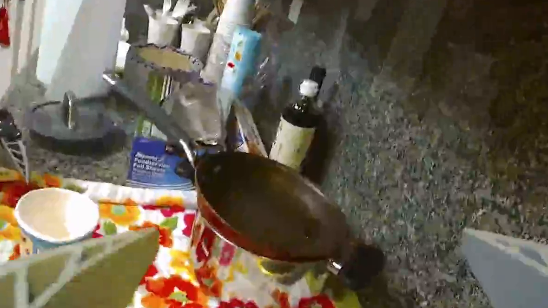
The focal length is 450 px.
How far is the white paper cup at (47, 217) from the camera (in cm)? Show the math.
Real span ≈ 8.5 cm
Opposite edges: (18, 224), (97, 206)
Span in the image = sqrt((97 - 18)^2 + (224 - 206)^2) = 81 px
Depth = focal length * real span / span in the image = 450 * 8.5 / 81 = 47.2 cm
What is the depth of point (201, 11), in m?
1.55
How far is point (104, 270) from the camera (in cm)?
8.8
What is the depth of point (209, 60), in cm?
122.2
